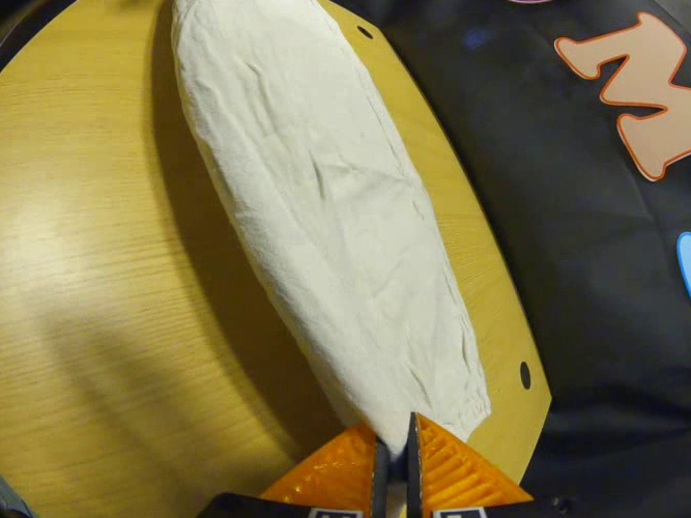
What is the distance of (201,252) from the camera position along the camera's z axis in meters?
0.174

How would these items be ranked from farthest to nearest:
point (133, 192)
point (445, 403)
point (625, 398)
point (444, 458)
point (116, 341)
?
point (625, 398) → point (445, 403) → point (133, 192) → point (116, 341) → point (444, 458)

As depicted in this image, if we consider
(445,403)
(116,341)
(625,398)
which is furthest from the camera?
(625,398)

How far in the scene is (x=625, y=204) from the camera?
43.7 cm

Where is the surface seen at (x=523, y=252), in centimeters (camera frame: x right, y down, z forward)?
(35.2, -2.0, 59.2)

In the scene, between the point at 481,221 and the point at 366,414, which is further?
the point at 481,221

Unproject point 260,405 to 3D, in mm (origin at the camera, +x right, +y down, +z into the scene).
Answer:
(-49, 89, 161)

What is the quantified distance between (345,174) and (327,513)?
279 mm

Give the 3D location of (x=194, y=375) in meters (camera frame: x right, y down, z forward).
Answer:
(-0.078, 0.064, 0.145)

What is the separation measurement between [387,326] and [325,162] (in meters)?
0.164

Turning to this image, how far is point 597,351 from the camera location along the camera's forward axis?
503 millimetres

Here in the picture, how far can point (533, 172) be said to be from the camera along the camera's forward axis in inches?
21.58

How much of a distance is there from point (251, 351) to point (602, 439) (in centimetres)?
80.0

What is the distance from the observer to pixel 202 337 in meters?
0.158

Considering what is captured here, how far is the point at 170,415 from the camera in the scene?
0.126 meters

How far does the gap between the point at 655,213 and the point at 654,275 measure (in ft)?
0.430

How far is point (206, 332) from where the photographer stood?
0.161 m

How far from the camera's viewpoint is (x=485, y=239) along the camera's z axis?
57.2cm

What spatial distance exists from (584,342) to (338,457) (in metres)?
0.653

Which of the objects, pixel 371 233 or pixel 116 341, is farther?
pixel 371 233

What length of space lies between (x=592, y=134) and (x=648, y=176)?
140 mm

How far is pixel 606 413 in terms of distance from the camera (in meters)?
0.483

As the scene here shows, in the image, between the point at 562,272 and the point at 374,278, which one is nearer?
the point at 374,278
